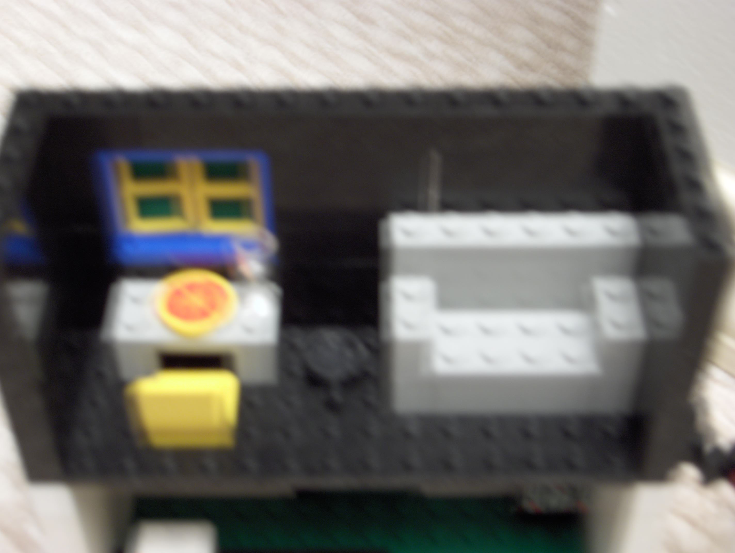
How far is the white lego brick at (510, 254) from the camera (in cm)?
23.5
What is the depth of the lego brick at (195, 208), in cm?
23.7
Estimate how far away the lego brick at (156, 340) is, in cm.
24.6
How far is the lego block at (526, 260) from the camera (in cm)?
23.5
